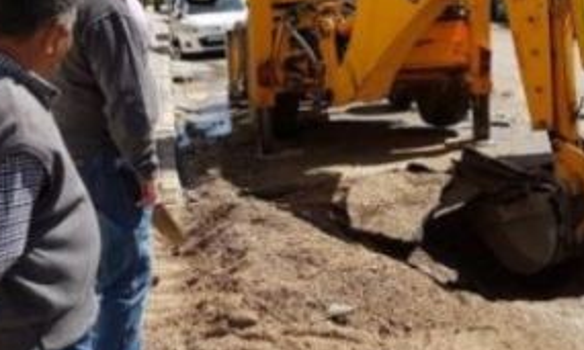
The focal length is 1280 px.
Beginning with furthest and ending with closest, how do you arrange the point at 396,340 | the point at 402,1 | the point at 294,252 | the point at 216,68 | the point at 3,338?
the point at 216,68 → the point at 402,1 → the point at 294,252 → the point at 396,340 → the point at 3,338

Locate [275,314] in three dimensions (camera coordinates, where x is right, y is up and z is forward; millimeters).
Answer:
(-78, -690, 6425)

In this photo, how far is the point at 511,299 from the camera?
7584 millimetres

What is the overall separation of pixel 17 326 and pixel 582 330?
3858mm

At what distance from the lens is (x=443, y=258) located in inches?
330

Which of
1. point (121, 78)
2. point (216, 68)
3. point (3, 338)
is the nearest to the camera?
point (3, 338)

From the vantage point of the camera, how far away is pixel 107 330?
15.6 feet

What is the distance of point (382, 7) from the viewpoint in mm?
10040

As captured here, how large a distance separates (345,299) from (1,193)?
12.8 feet

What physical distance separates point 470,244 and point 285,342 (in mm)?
2742

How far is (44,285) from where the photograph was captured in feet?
10.0

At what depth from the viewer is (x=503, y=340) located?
5.96m

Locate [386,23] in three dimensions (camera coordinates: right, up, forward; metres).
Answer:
(0.74, 1.19, 10.02)

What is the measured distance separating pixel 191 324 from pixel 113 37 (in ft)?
7.60

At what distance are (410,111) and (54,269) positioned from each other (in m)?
12.7

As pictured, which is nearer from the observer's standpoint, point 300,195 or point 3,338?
point 3,338

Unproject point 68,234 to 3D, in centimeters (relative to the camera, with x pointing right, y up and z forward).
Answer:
(-53, -14, 312)

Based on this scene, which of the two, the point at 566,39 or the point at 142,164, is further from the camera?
the point at 566,39

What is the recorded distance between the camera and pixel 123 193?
4.72 meters

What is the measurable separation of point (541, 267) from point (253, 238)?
1.82 metres

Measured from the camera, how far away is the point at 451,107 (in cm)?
1341

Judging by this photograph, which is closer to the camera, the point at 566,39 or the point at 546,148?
the point at 566,39

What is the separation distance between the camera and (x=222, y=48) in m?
26.5
